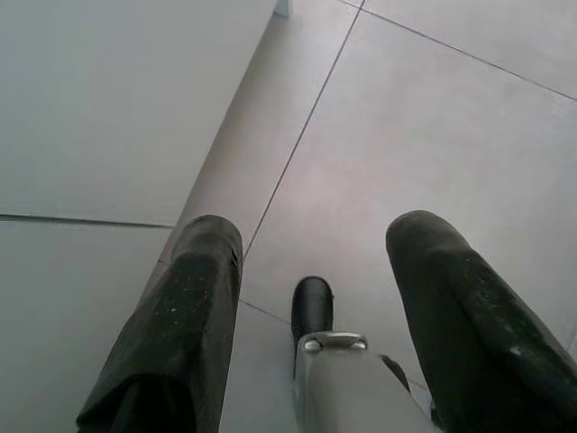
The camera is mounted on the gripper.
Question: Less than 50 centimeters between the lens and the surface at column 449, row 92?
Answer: No

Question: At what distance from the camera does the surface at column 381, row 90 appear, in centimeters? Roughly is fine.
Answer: Approx. 66 centimeters

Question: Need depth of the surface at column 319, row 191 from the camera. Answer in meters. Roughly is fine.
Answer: Approx. 0.66 meters

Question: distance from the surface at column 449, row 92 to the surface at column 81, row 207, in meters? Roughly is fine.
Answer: Approx. 0.62 meters

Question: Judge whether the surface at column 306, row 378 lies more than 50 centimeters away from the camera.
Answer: No

